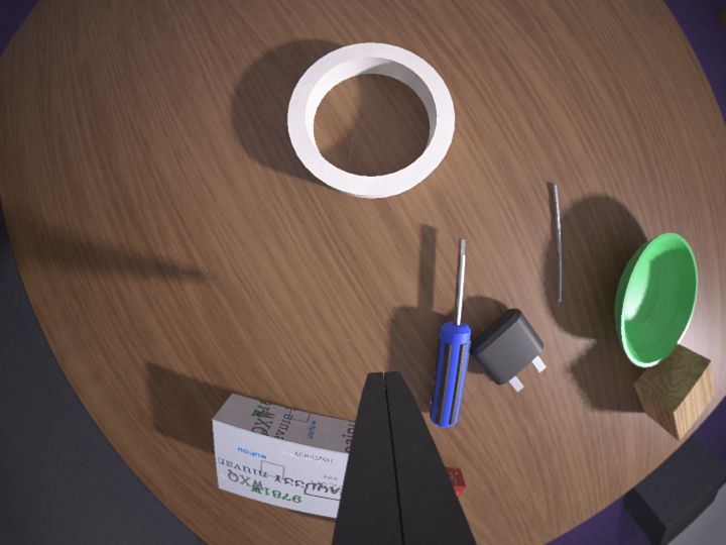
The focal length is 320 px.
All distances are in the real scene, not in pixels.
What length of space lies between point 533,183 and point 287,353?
0.689 ft

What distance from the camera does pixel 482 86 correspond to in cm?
18.0

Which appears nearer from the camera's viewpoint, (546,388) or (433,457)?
(433,457)

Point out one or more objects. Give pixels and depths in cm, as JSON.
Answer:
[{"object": "screwdriver", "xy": [452, 357], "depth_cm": 19.1}, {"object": "bowl", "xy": [655, 299], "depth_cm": 19.5}, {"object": "cube", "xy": [677, 390], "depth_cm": 16.3}, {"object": "box", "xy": [281, 454], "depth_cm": 18.7}, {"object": "plug", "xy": [507, 348], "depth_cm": 19.1}]

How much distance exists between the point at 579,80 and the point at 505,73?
0.07 m

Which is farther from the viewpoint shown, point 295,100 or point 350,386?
point 350,386

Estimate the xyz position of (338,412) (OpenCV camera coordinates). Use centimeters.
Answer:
(-1.9, 10.5, 22.3)

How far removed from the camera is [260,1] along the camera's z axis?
172mm

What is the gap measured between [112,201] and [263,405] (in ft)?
0.69

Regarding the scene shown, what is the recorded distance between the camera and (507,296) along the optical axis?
0.20 metres

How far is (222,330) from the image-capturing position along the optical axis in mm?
215

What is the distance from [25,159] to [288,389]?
1.304ft

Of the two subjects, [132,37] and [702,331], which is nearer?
[132,37]

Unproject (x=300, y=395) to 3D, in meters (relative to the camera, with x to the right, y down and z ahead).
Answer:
(-0.046, 0.092, 0.221)

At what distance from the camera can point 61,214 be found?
20.5cm

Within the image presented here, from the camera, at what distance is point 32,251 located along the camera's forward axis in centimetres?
21.3

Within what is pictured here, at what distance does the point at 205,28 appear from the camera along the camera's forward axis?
0.18m

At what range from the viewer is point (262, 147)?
192 millimetres
